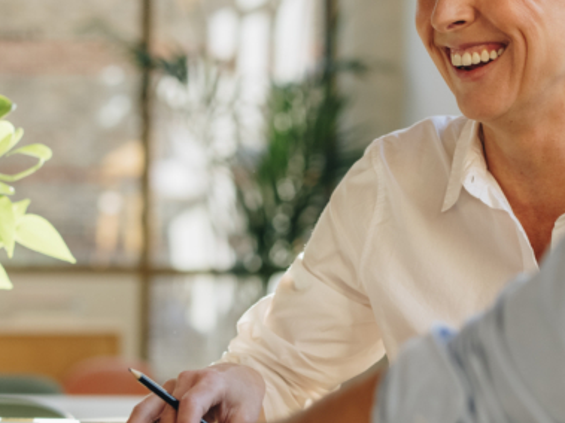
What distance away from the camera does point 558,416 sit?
0.71 meters

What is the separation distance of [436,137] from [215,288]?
460 centimetres

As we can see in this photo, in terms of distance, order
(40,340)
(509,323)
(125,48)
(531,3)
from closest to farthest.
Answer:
(509,323) < (531,3) < (40,340) < (125,48)

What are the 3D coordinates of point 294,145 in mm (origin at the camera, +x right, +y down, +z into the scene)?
(56, -292, 5523)

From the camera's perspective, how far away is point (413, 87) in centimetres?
578

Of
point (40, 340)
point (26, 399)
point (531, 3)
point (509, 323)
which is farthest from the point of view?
point (40, 340)

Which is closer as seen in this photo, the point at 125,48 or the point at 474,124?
the point at 474,124

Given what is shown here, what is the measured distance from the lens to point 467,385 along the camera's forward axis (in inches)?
29.2

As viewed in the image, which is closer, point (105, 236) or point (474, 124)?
point (474, 124)

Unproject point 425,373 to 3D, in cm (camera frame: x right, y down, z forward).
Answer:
(9, 10, 76)

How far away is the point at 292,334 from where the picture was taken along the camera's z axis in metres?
1.69

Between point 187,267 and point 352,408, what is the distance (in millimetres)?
5516

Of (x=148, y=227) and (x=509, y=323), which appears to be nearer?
(x=509, y=323)

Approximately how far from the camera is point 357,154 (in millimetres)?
5762

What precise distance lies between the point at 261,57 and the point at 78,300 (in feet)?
4.89

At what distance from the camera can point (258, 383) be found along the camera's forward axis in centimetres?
152

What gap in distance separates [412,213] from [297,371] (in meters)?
0.26

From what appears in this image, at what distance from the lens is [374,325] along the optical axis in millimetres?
1753

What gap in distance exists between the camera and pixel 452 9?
65.9 inches

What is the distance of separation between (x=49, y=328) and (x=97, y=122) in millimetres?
1524

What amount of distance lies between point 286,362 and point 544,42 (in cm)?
55

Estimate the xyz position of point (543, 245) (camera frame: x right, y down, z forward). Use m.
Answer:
(0.34, 0.04, 1.61)

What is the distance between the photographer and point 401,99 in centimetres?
612
